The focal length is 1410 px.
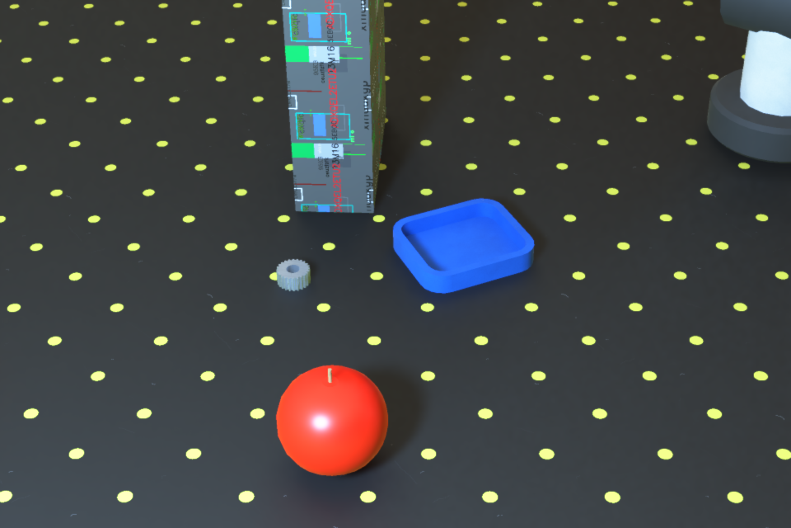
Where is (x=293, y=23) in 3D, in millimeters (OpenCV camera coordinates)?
(-77, -182, 1068)

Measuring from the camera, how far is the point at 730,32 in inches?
55.90

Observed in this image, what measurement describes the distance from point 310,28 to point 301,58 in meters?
0.028

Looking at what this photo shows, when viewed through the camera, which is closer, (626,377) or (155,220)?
(626,377)

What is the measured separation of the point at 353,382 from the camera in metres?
0.901

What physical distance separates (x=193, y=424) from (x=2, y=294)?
22.2 centimetres

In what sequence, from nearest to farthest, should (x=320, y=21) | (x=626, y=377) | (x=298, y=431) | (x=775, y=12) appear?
(x=298, y=431)
(x=626, y=377)
(x=320, y=21)
(x=775, y=12)

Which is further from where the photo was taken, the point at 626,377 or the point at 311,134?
the point at 311,134

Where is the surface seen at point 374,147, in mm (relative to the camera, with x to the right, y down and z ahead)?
(-17, -96, 1158)

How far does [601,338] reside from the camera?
103.5 cm

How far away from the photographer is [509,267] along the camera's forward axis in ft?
3.587

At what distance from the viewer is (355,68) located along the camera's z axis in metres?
1.088

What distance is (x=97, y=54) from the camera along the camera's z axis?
139.7 centimetres

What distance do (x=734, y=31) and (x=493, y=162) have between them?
0.352m

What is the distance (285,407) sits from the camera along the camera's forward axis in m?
0.900

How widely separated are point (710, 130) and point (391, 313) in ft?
1.246

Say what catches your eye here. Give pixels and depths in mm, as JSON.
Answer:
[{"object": "tray", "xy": [462, 245], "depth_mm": 1126}]

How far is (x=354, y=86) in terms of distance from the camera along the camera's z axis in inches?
43.20
